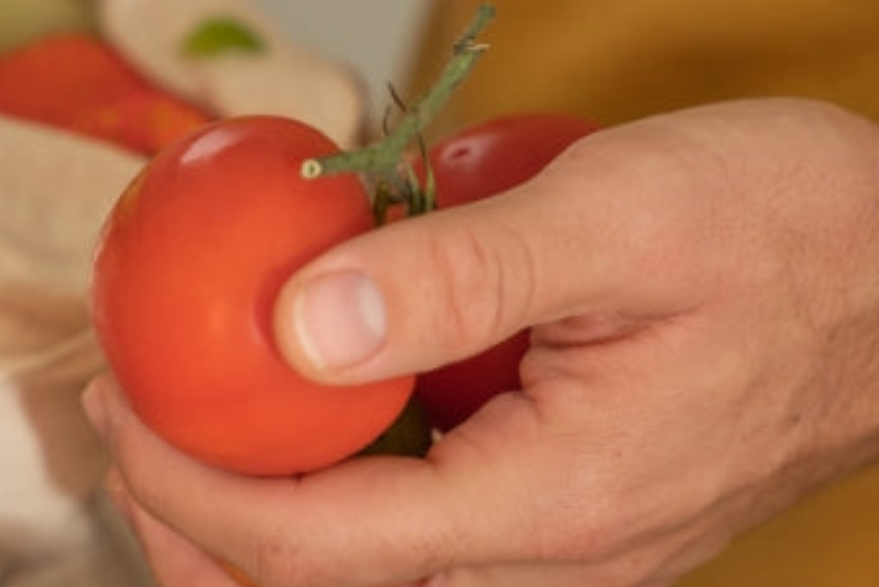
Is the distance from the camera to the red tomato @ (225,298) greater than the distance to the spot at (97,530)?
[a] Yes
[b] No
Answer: [b]
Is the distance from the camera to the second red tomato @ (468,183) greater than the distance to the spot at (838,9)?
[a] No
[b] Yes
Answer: [a]
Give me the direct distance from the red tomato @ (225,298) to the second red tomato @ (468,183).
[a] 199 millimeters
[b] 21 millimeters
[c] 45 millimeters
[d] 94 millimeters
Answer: [d]
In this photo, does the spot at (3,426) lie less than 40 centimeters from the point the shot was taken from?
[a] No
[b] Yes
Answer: [a]
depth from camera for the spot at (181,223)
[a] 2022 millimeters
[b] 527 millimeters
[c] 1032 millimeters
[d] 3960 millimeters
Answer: [b]
